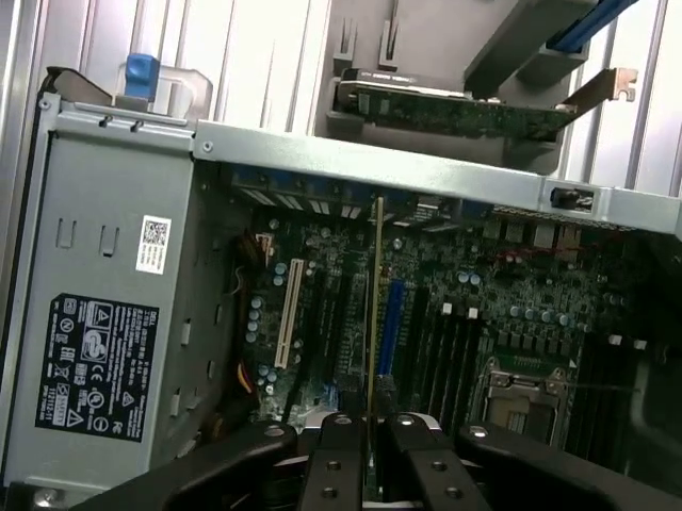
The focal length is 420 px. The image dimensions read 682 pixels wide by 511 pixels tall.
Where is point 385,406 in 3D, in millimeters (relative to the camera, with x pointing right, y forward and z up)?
(14, 127, -44)

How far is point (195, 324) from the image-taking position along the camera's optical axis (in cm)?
23.5

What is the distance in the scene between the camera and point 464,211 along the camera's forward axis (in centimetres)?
22.8

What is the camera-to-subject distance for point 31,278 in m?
0.192

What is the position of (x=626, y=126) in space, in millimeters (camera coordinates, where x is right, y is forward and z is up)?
(246, 357, 116)

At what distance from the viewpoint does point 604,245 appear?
339 mm

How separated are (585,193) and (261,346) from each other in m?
0.251

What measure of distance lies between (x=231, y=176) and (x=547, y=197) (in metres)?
0.159

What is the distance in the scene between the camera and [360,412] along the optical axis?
0.386 ft

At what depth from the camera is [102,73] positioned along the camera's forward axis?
348 mm

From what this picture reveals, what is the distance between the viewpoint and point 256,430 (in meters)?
0.101

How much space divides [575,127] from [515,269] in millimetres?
137

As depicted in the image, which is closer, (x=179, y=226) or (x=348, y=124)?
(x=179, y=226)

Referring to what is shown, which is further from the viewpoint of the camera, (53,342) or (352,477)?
(53,342)

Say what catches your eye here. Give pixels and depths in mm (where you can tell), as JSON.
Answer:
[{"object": "motherboard", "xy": [512, 287], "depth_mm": 342}, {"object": "ram", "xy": [375, 309]}]

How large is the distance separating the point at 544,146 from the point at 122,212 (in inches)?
11.73

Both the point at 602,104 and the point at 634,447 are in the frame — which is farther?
the point at 602,104

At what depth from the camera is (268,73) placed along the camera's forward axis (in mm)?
351
